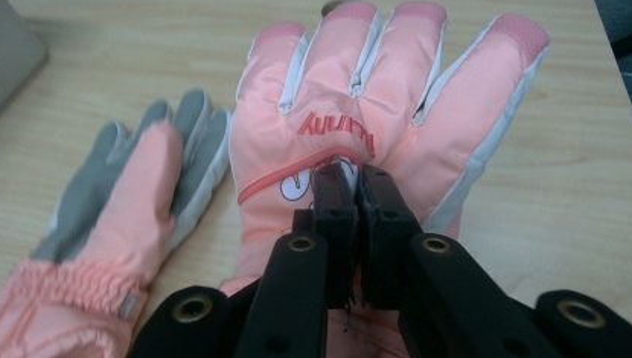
Query: Range to pixel (x=69, y=220) in mm?
Result: 208 mm
Query: Give the depth of pixel (x=198, y=23) relative to the camera. Use mm.
Result: 368 mm
Query: What is the range offset of pixel (x=76, y=165) behind pixel (x=616, y=274) in mm?
Result: 77 mm
Query: please estimate depth for pixel (x=297, y=171)
Use mm.
Result: 116 mm
Query: How much greater is the camera distance to pixel (x=267, y=200) than to pixel (x=366, y=217) in mm?
Result: 39 mm
Query: How far is it from pixel (x=69, y=220) over to pixel (x=267, y=200) in mm?
Result: 164 mm
